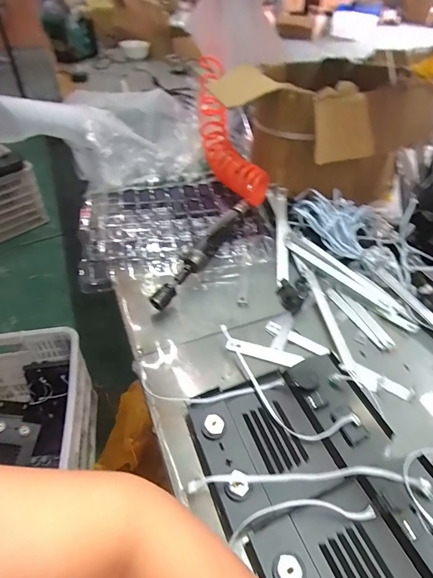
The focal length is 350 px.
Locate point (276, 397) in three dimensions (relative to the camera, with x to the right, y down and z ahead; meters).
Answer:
(0.079, 0.143, 0.462)

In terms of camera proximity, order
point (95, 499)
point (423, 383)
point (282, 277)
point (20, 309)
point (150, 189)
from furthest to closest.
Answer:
point (20, 309) > point (150, 189) > point (282, 277) > point (423, 383) > point (95, 499)

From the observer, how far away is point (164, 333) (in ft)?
1.80

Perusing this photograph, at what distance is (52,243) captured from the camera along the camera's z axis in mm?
2150

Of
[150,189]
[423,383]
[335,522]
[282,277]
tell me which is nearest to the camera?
[335,522]

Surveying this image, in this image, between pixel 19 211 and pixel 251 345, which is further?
pixel 19 211

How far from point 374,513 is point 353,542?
3.5 cm

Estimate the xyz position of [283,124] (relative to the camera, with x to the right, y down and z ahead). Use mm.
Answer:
(127, -312, 661)

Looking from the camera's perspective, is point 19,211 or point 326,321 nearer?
point 326,321

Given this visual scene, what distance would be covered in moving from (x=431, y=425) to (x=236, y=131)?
2.484ft

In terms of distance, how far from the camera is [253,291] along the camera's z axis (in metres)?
0.60

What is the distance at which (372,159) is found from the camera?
710 mm

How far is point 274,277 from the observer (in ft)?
2.07

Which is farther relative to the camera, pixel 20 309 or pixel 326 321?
pixel 20 309

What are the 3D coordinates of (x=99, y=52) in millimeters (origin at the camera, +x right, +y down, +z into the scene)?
(-629, -1273, 1881)

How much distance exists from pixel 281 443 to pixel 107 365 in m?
1.16

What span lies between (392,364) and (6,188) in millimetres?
2367

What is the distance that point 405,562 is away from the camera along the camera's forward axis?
13.40 inches

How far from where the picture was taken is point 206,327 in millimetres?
554

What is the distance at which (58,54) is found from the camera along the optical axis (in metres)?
1.82

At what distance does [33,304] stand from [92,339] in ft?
1.77

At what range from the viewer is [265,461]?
41.1 centimetres

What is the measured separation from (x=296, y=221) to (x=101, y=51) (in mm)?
1843
